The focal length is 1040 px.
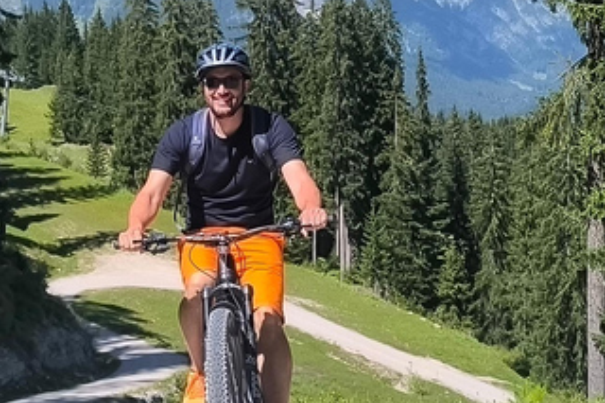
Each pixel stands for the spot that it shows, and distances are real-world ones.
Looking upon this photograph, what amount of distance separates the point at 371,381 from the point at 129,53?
49274 millimetres

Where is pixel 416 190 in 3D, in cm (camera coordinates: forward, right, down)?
(7284, 804, -79)

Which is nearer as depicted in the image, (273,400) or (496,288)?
(273,400)

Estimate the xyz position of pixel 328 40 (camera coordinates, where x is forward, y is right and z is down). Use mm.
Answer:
(72614, 1838, -11082)

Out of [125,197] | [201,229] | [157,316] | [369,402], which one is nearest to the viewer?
[201,229]

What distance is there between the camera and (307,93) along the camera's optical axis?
77.5 metres

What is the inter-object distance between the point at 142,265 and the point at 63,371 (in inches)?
883

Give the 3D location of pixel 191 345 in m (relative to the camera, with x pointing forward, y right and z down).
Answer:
(6.45, -0.66, 0.87)

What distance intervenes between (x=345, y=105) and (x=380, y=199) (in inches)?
273

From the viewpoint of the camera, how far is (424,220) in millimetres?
77142

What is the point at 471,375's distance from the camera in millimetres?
42662

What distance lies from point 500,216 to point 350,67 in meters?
15.5

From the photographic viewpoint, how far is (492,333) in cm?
7776

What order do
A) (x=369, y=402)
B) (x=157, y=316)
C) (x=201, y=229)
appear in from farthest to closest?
(x=157, y=316) → (x=369, y=402) → (x=201, y=229)

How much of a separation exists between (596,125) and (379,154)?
58363 millimetres

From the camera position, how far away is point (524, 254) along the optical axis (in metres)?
58.7

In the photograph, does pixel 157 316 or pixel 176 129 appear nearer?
pixel 176 129

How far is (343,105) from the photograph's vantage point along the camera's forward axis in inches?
2824

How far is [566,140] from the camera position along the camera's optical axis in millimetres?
16733

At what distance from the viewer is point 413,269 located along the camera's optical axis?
237ft

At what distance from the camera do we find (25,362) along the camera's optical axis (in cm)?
3136

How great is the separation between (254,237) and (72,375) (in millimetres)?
27774

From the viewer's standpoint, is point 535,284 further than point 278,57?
No
